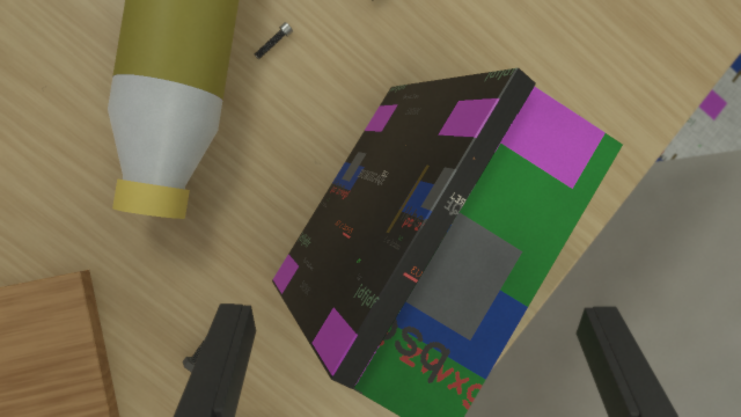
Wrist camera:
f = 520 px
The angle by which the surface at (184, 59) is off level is 27 degrees.
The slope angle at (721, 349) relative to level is 90 degrees.
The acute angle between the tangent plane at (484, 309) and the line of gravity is 90 degrees.
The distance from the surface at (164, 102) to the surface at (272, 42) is 6.8 cm.
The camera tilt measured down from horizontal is 85 degrees.
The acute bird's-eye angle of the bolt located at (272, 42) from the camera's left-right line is 44 degrees.
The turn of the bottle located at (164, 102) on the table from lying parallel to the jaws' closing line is 81 degrees.
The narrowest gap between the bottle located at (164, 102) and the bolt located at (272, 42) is 1.3 cm.
